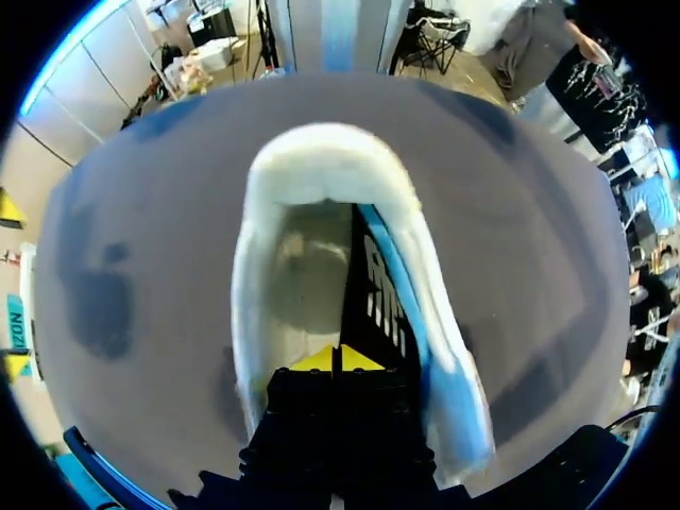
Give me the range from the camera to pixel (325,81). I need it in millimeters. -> Roughly 207 millimeters.
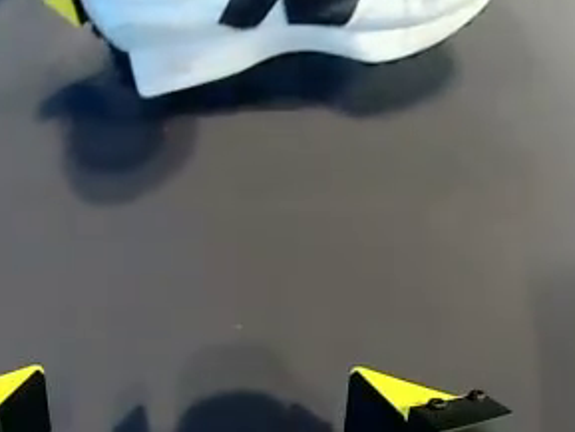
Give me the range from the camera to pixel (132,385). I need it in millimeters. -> Roughly 220 millimeters.
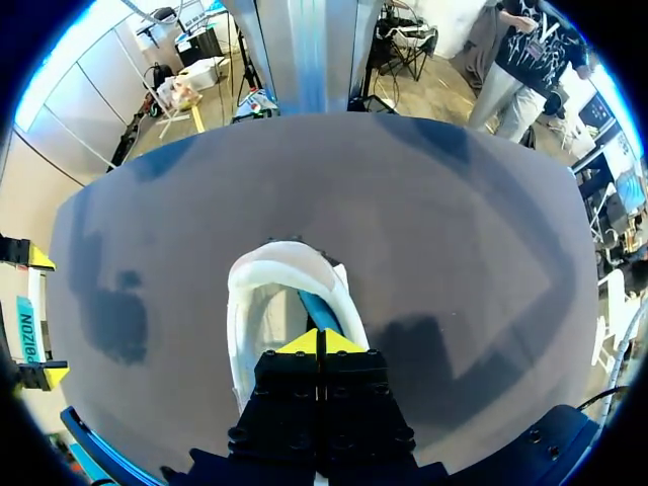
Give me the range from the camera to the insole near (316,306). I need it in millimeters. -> Roughly 116 millimeters.
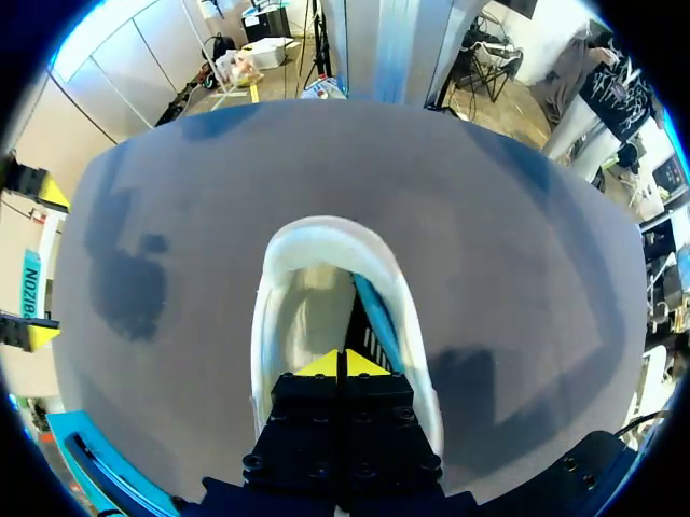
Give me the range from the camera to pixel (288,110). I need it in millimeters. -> Roughly 244 millimeters.
